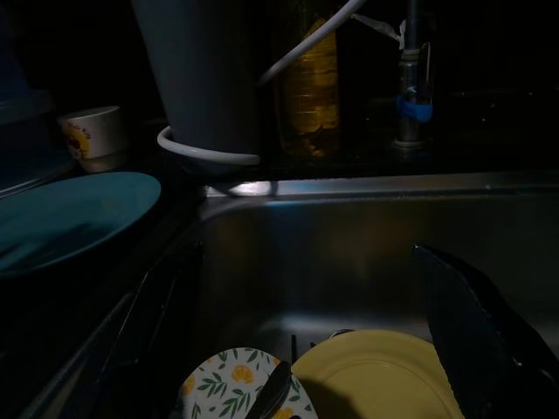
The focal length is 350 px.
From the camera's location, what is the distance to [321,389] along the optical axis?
34.8cm

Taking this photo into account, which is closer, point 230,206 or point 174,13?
point 174,13

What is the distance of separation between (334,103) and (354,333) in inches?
10.78

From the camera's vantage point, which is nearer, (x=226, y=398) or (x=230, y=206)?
(x=226, y=398)

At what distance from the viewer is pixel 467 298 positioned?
79mm

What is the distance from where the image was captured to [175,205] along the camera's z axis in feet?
1.339

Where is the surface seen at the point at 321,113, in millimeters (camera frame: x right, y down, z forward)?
(55, -113, 444)

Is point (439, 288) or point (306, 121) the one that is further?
point (306, 121)

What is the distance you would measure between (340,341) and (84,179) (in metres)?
0.366

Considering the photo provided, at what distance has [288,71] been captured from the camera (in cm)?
42.7

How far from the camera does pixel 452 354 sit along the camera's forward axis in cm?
8.3

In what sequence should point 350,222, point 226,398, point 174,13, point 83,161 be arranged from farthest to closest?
point 83,161
point 350,222
point 174,13
point 226,398

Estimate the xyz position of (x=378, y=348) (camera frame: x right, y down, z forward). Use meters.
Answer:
(0.105, 0.153, 0.367)

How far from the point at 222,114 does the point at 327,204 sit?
15.9cm

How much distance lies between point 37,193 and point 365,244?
1.309 feet

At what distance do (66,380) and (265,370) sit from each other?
0.139 meters

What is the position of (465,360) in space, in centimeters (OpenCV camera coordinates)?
(4.2, 3.6, 7.8)

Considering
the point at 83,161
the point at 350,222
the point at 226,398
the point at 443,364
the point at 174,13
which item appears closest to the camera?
the point at 443,364

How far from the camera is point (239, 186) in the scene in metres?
0.444

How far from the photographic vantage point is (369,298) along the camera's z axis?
44.6cm

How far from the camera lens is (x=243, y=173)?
0.442 meters

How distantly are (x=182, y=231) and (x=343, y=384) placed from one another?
229mm

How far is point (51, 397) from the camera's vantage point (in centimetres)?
22.2
